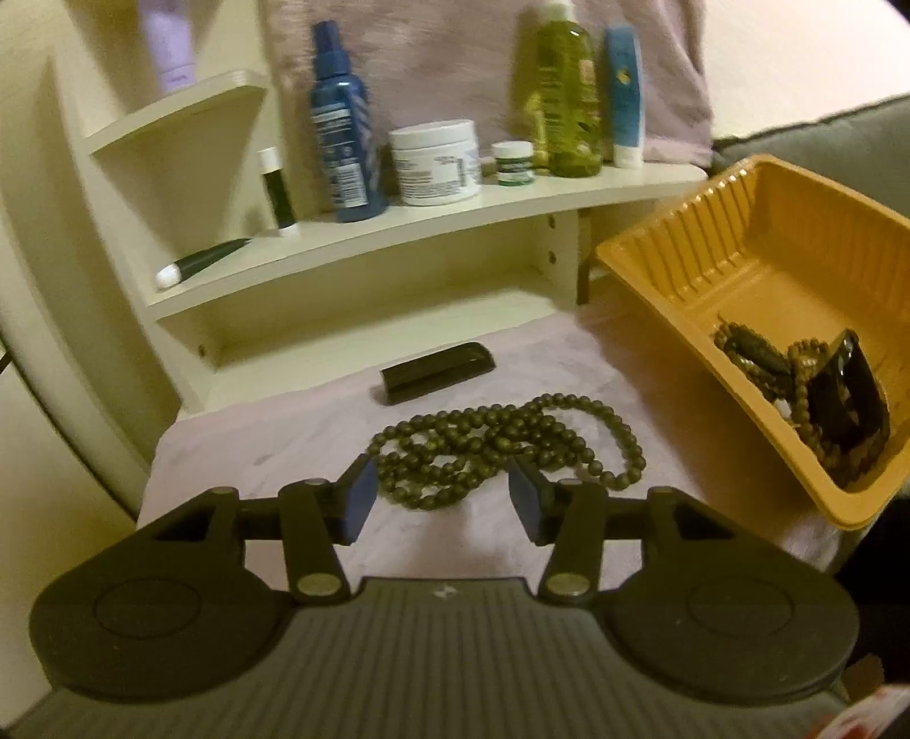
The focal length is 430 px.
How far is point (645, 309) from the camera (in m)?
0.311
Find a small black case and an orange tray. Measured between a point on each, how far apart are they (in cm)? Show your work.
Small black case: at (438, 370), depth ≈ 26.7 cm
Orange tray: at (757, 285), depth ≈ 27.2 cm
Offset across the image ≈ 26.2 cm
Depth offset = 27.2 - 26.7 = 0.5 cm
Straight-line distance = √(offset across the image² + depth offset²) = √(26.2² + 0.5²) = 26.2 cm
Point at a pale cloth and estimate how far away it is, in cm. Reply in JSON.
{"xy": [273, 432], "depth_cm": 25.8}
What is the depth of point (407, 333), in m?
0.341
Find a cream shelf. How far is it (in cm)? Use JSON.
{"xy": [455, 211], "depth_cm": 27.1}
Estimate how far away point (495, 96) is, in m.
0.294
